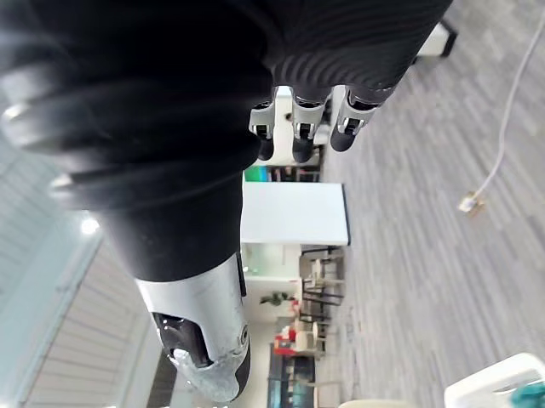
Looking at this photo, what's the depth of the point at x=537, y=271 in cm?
Looking through the camera, the point at x=537, y=271 is about 78.7 centimetres away.

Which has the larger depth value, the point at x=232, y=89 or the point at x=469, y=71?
Between the point at x=469, y=71 and the point at x=232, y=89, the one that lies farther from the camera is the point at x=469, y=71.

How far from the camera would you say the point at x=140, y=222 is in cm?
The distance between the lens and the point at x=140, y=222 is 5.1 centimetres.

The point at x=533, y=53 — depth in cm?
From the viewpoint of this photo, the point at x=533, y=53 is 78.4 centimetres away.

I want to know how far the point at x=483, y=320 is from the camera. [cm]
The estimated depth of the point at x=483, y=320 from the camera is 102.4 centimetres.

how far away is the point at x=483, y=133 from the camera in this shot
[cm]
The camera is separated from the point at x=483, y=133 by 103.0 centimetres.

